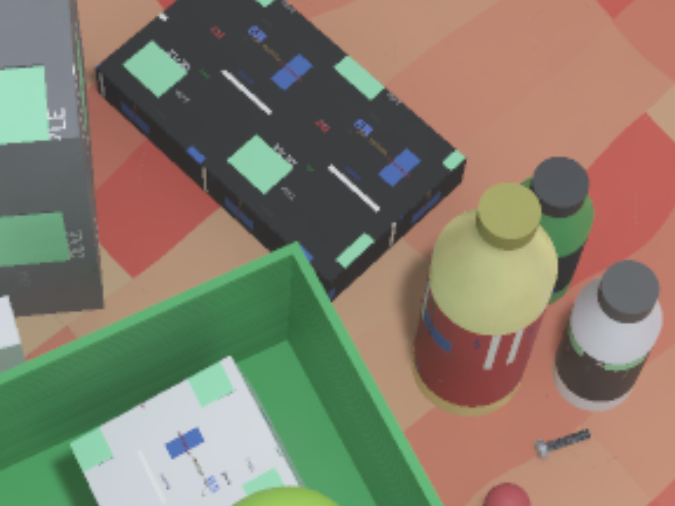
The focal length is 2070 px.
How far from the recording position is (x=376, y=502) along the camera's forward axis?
1127mm

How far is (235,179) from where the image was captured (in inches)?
46.26

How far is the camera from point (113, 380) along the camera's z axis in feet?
3.59

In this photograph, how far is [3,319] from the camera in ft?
3.63

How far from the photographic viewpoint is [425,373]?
1136 millimetres

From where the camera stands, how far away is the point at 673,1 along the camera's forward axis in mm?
1276

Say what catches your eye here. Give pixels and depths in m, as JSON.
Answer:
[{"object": "bottle", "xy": [608, 336], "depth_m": 1.078}]
